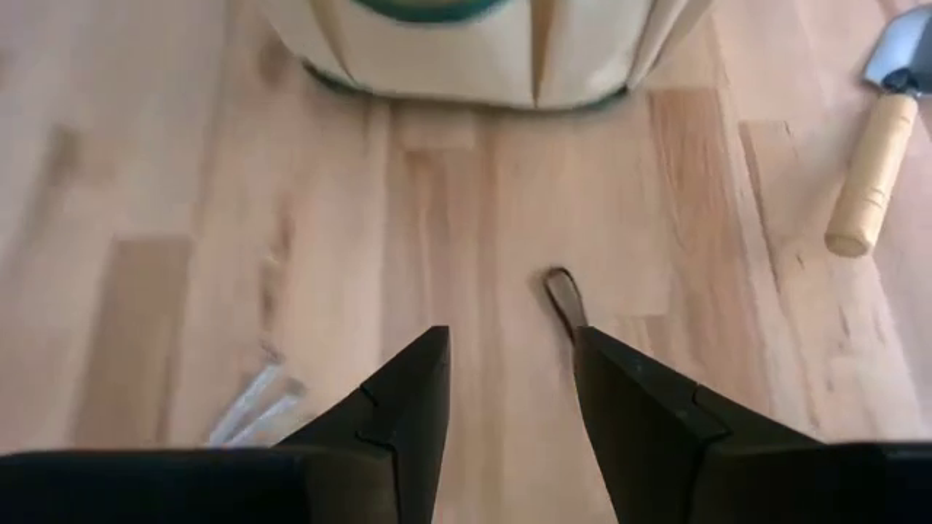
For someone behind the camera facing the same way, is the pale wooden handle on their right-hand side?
yes
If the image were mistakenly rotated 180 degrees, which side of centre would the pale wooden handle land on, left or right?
left
